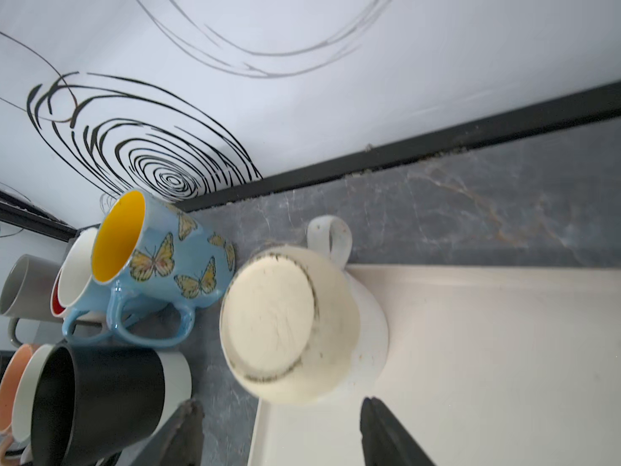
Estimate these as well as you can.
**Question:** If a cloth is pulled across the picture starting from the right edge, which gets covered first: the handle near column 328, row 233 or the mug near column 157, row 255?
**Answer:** the handle

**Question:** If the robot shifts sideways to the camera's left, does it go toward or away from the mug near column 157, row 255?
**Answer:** toward

